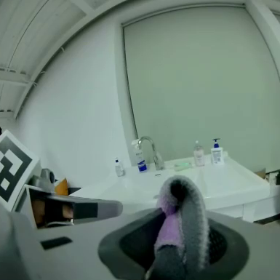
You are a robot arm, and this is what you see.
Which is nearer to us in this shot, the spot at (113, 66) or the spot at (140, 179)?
the spot at (140, 179)

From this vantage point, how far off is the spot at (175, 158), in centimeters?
~96.1 cm

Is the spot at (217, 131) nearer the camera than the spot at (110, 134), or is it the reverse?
the spot at (217, 131)

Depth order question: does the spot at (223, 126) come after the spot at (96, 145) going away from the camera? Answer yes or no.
no

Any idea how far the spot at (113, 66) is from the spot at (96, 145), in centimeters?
~74.2 cm

